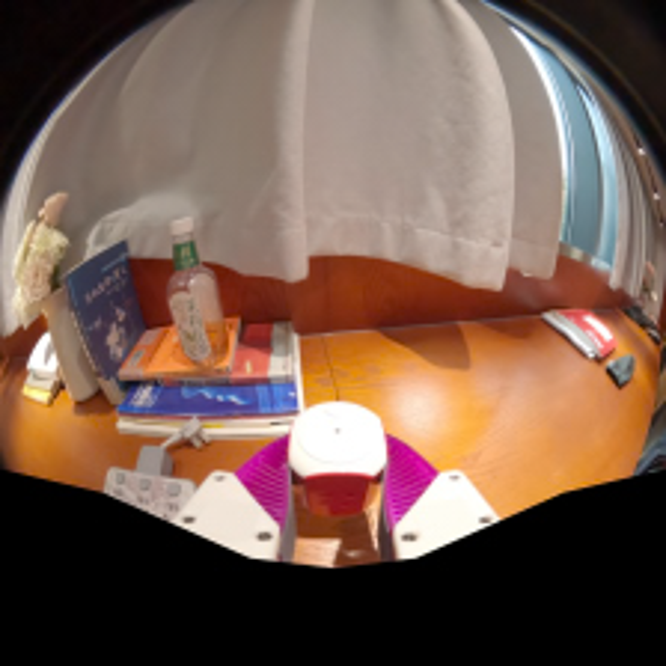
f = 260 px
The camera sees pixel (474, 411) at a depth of 33.1cm.
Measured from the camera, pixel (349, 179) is 36.3cm away.
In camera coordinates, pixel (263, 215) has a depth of 27.0cm.
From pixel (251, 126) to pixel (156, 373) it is 36.8cm.
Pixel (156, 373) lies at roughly 32.0cm from the camera.
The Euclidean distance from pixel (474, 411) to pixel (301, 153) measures 40.8cm.
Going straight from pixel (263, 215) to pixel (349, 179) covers 17.8cm.
